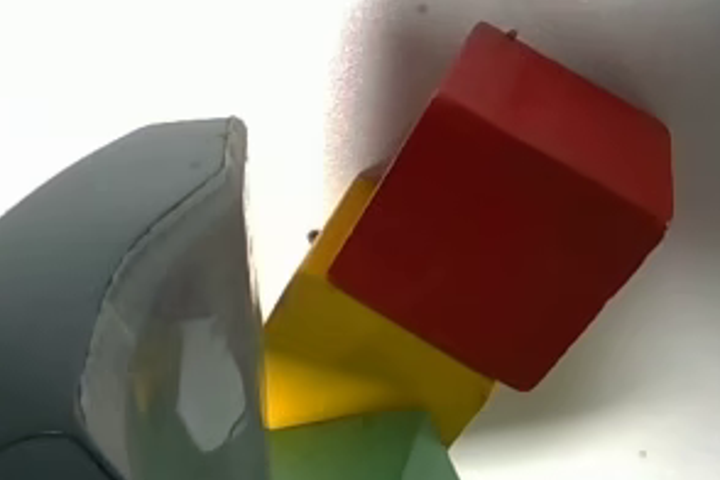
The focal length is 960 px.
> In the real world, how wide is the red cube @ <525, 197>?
roughly 3.9 centimetres
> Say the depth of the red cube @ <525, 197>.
roughly 14.4 centimetres
